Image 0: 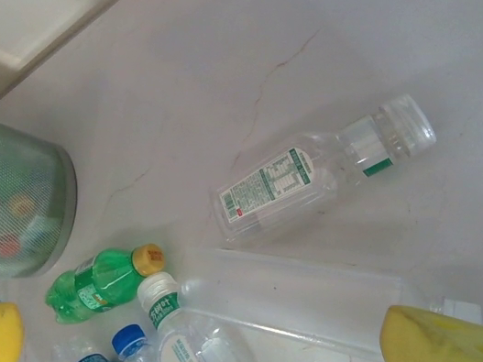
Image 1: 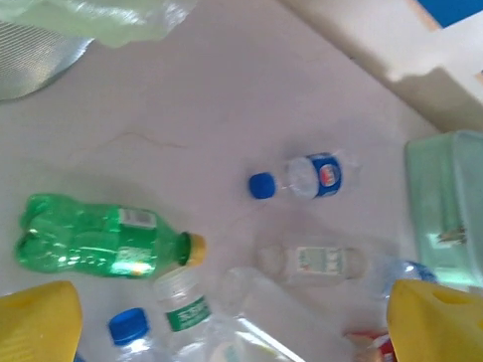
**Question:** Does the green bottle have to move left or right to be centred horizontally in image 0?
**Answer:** Right

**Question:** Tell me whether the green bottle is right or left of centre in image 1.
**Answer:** Left

